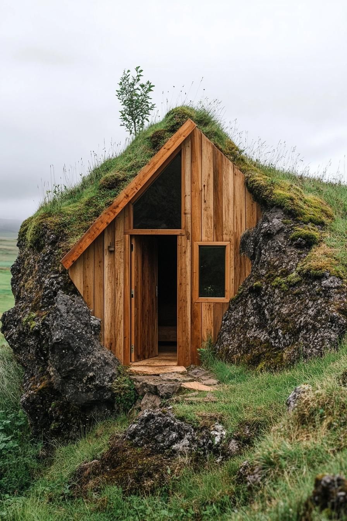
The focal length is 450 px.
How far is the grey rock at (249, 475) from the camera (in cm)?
436.7
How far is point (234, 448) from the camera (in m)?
5.426
